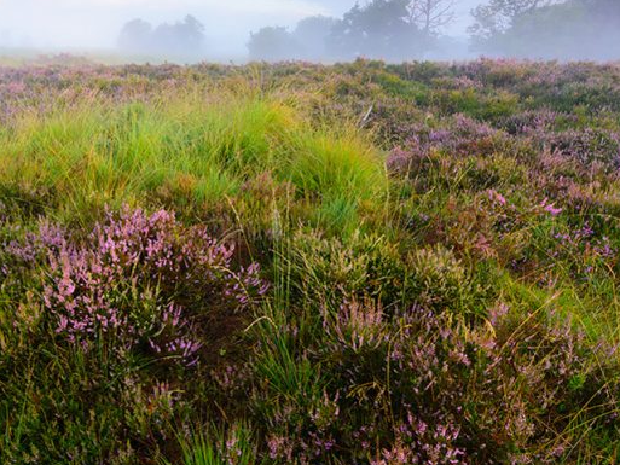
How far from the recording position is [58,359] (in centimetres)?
192

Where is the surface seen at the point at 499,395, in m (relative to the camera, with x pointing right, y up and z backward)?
(0.71, -0.65, -2.22)

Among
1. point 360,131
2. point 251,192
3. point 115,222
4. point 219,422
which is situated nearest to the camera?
point 219,422

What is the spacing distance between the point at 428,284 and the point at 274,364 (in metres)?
1.07

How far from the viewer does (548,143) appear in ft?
25.5

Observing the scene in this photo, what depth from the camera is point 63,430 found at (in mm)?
1778

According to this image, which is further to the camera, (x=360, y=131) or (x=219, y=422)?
(x=360, y=131)

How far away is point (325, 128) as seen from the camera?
18.2 feet

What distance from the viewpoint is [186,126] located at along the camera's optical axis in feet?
17.1

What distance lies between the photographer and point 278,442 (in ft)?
5.97

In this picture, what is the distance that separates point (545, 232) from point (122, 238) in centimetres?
341

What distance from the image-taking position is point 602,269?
409cm

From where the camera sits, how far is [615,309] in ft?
11.8

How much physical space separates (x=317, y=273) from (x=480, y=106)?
962 centimetres

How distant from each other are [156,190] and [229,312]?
5.09 feet

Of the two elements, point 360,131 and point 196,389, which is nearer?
point 196,389

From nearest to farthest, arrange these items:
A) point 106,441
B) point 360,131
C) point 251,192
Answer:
point 106,441, point 251,192, point 360,131

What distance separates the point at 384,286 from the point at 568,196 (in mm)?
3065

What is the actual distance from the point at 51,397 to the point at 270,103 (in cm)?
522

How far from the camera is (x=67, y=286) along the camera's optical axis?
2.08 metres

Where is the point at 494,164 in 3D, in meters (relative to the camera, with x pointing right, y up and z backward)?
(1.91, 0.82, -5.60)

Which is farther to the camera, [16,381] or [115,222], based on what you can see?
[115,222]

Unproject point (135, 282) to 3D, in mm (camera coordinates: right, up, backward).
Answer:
(-964, -272, -2266)
